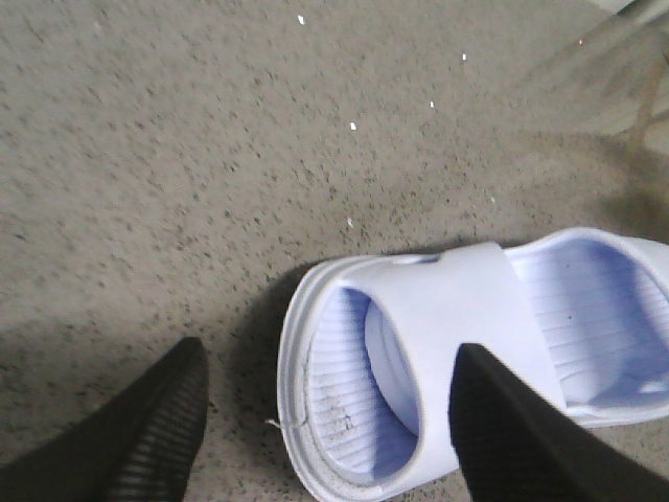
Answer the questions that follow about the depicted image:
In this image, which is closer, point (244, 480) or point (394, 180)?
point (244, 480)

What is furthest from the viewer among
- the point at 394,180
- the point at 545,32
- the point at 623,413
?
the point at 545,32

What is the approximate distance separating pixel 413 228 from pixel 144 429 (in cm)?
24.0

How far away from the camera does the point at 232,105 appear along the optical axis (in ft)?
0.831

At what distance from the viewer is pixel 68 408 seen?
0.167 m

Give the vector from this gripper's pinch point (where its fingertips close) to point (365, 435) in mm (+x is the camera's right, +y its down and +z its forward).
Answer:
(11, 41, 72)

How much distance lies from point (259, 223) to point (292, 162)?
0.043 m

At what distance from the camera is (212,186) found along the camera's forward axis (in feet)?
0.753

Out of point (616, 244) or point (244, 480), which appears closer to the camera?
point (244, 480)

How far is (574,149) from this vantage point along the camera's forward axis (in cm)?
48.2

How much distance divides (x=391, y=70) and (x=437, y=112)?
0.147 ft

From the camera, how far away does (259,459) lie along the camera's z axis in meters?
0.198

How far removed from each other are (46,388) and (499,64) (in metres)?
0.417

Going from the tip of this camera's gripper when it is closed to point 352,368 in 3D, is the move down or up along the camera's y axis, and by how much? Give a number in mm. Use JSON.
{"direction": "down", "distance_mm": 19}

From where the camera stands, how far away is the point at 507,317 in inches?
8.91

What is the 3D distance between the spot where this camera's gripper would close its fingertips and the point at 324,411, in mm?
71

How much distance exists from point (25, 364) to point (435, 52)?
0.335 m

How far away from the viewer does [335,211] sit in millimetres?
269

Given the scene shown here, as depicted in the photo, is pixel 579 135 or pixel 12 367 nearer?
pixel 12 367

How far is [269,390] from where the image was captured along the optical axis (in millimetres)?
210

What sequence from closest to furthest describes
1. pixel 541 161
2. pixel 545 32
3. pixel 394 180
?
pixel 394 180, pixel 541 161, pixel 545 32

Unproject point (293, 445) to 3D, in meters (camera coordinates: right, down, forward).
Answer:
(-0.014, 0.074, 0.178)

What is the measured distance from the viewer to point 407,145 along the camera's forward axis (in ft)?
1.073

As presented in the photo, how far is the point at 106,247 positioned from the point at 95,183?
0.085 feet

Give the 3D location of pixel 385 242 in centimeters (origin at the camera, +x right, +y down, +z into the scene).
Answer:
(2.8, 0.6, 28.4)

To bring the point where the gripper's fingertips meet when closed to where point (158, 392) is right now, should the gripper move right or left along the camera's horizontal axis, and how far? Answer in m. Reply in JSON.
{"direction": "left", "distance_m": 0.029}

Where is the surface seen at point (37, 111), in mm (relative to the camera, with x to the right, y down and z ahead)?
(-112, -45, 195)
